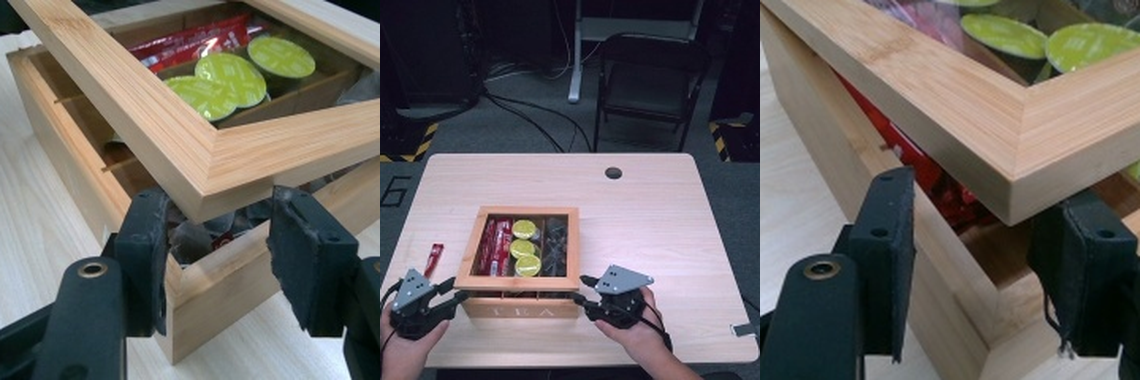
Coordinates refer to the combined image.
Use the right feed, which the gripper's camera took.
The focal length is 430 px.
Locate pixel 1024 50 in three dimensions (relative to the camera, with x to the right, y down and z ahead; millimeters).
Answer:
(36, -68, 206)

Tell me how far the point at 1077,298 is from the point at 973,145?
3.4 centimetres

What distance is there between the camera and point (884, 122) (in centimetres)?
17.9

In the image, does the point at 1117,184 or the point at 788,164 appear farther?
the point at 788,164

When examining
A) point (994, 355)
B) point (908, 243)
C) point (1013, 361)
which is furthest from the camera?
point (1013, 361)

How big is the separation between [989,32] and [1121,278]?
0.166m

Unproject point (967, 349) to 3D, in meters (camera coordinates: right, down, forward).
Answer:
(0.005, 0.049, 0.131)

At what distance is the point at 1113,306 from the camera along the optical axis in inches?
3.01

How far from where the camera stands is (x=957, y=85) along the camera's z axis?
10.1 cm

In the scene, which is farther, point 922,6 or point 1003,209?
point 922,6

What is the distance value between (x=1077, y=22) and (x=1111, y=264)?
193 mm

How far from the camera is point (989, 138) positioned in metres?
0.086

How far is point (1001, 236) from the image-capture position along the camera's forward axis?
22.1 centimetres

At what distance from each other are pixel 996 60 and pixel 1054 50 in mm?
27

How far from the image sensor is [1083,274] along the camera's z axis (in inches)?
2.95

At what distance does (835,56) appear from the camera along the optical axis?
0.480 feet

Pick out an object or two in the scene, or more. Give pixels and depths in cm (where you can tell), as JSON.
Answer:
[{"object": "lid", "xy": [1034, 132], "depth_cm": 8.7}, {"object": "red packets", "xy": [916, 158]}]

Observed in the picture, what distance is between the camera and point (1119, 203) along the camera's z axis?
0.150 m
